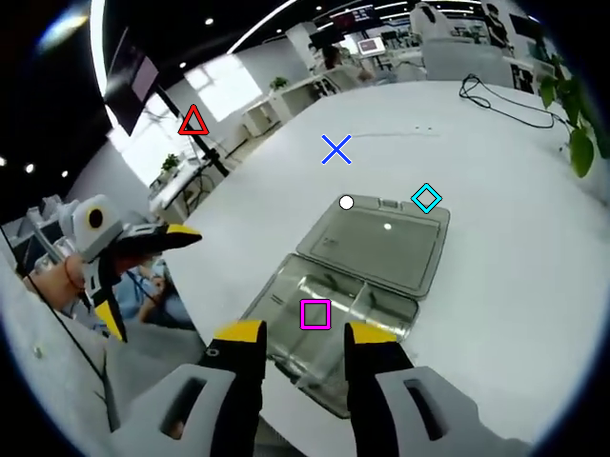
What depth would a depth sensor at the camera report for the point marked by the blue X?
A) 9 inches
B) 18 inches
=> B
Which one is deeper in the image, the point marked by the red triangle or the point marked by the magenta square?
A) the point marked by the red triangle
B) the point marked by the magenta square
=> A
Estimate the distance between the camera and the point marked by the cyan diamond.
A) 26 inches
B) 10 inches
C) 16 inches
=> B
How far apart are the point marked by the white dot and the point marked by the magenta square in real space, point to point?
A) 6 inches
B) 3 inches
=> A
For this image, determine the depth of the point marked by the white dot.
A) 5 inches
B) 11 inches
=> B
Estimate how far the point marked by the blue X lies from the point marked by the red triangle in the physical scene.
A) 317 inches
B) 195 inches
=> B
